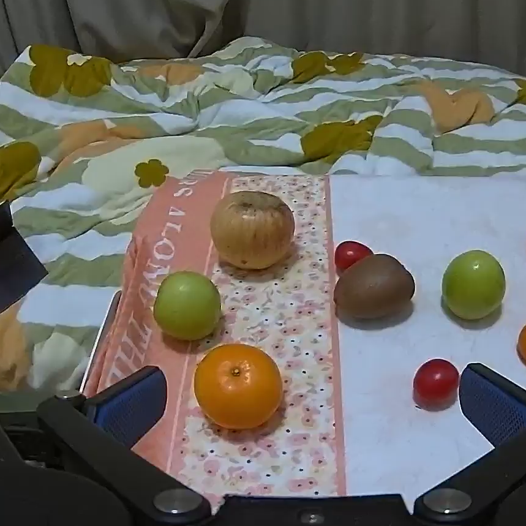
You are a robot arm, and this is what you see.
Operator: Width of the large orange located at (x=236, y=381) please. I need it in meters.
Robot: 0.056
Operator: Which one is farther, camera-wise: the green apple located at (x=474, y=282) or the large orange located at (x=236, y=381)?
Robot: green apple
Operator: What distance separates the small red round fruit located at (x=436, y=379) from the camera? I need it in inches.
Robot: 11.7
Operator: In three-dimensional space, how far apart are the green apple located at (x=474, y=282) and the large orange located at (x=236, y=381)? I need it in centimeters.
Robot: 19.1
